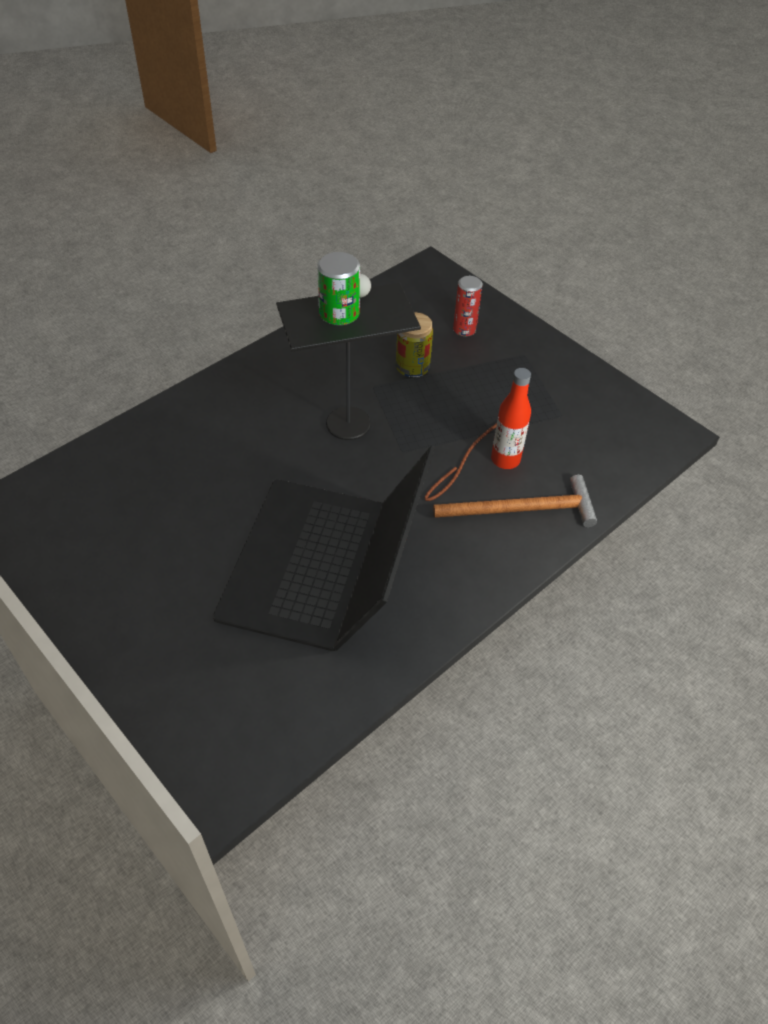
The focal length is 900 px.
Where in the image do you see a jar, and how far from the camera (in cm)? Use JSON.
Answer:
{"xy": [415, 349], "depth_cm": 189.4}

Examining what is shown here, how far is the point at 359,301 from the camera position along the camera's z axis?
1.62 meters

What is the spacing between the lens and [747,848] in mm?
2079

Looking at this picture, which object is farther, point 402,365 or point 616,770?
point 616,770

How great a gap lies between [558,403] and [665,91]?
3117mm

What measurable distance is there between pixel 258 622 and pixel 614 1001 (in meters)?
1.13

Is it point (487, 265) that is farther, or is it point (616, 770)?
point (487, 265)

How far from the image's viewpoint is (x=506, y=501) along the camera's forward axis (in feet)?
5.65

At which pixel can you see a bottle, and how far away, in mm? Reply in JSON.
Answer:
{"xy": [512, 423], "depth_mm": 1705}

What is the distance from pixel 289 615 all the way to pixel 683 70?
4.06 m

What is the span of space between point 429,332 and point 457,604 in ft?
2.00

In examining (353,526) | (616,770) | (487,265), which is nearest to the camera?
(353,526)

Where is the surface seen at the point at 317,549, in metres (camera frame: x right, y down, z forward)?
(-0.122, 0.069, 1.655)

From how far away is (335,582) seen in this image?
1.61 m

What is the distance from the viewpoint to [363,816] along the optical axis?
82.71 inches

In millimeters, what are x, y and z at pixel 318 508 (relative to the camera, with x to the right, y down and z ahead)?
(-125, -7, 1714)

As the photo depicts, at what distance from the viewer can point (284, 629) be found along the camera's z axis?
1549 millimetres

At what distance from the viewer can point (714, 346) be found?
3.16 meters

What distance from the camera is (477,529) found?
5.610ft
